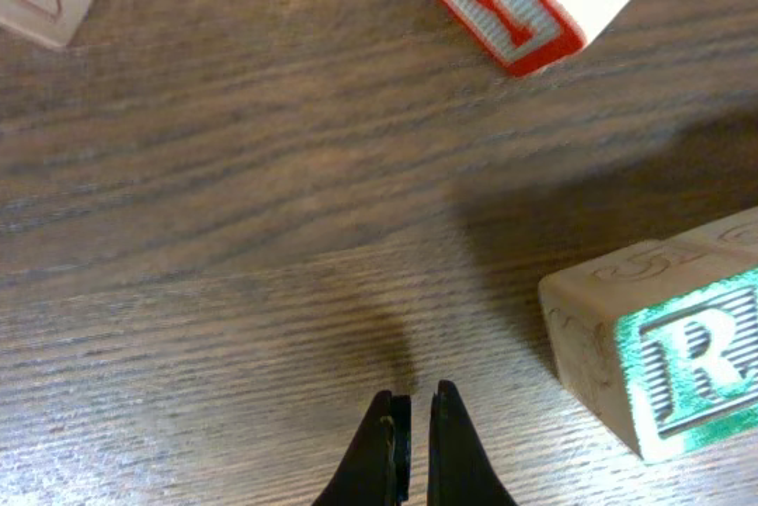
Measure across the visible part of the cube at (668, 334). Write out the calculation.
Actual size ~ 4.3 cm
Edge pixels: (646, 242), (696, 448)
Size in the image = sqrt((696 - 646)**2 + (448 - 242)**2) = 212 px
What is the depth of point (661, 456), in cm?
8.1
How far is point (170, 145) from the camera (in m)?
0.091
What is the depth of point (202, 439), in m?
0.102
